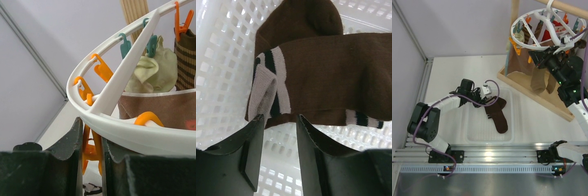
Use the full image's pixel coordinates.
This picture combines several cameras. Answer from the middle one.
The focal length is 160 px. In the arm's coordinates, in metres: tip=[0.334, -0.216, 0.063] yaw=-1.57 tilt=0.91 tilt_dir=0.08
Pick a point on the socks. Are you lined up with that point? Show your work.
Socks: pixel (341, 69)
Going straight down, the gripper lands at: (281, 117)
Gap right in the image: about 0.064 m
Gap up in the image: about 0.050 m
Image right, in the arm's axes = (cos(yaw), sin(yaw)) = (cos(-1.57), sin(-1.57)) = (0.001, -1.000)
Image up, in the arm's axes = (-sin(yaw), cos(yaw)) = (1.000, 0.001)
Move = gap right * image right + gap up * image up = 0.064 * (0.001, -1.000) + 0.050 * (1.000, 0.001) = (0.050, -0.064) m
Goal = tip + move = (0.334, -0.216) + (0.050, -0.064) = (0.384, -0.280) m
Length of the move = sqrt(0.050^2 + (-0.064)^2) = 0.081 m
Lined up (within 0.02 m)? 0.081 >= 0.02, so no
